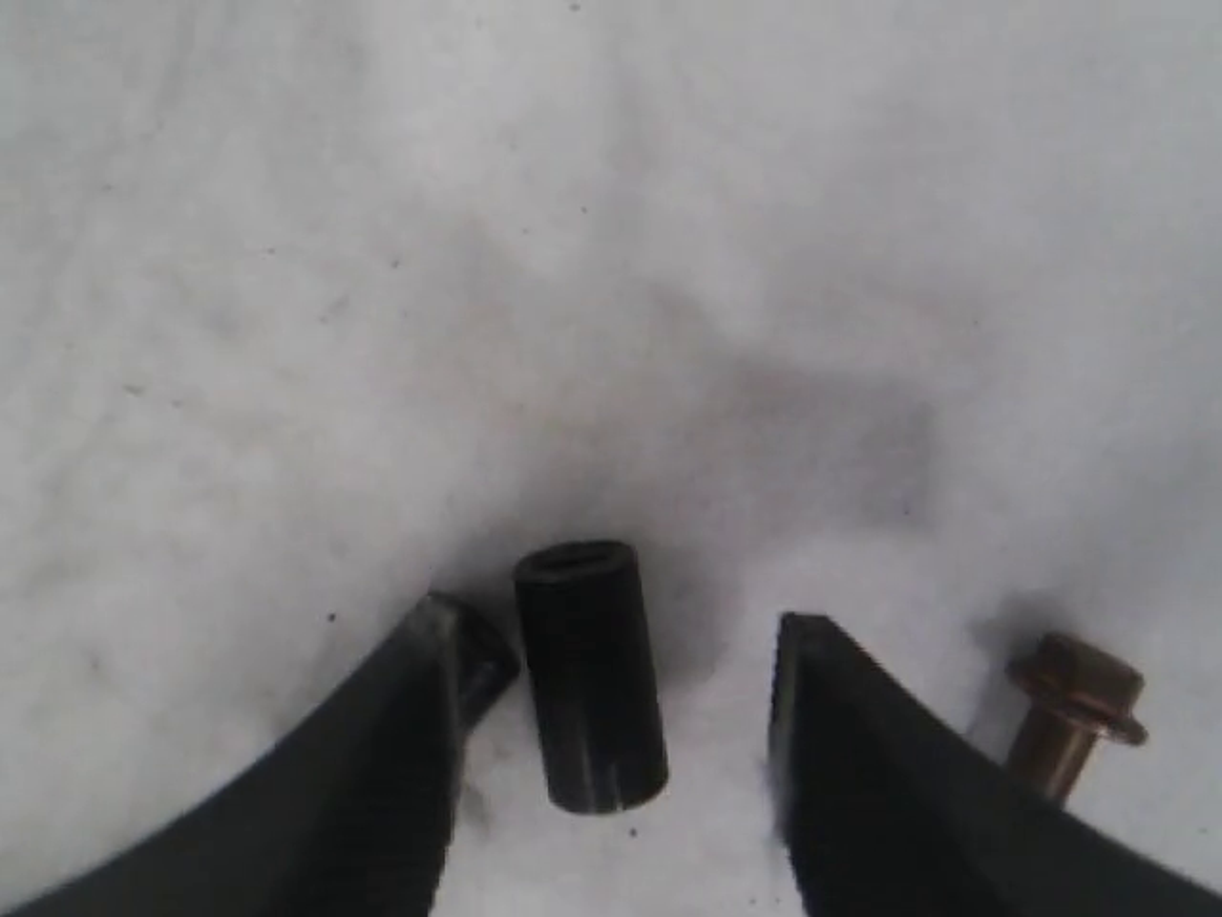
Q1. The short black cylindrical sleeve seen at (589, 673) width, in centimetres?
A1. 1.8 cm.

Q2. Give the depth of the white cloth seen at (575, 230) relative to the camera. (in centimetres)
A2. 14.0 cm.

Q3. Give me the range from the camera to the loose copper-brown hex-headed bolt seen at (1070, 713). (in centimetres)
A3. 14.4 cm.

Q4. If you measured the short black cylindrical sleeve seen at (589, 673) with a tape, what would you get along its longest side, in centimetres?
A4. 3.8 cm.

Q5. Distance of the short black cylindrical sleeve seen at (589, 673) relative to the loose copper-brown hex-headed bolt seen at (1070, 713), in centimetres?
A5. 7.5 cm.

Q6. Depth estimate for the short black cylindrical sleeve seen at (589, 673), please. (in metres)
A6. 0.131 m.

